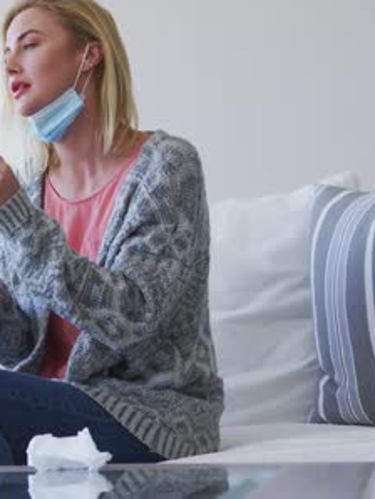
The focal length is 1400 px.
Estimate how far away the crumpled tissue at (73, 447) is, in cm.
132.6
